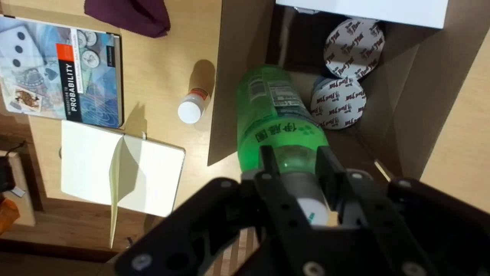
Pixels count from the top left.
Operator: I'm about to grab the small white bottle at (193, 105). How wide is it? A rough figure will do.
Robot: 4 centimetres.
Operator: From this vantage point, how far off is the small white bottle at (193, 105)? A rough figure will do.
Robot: 52 centimetres.
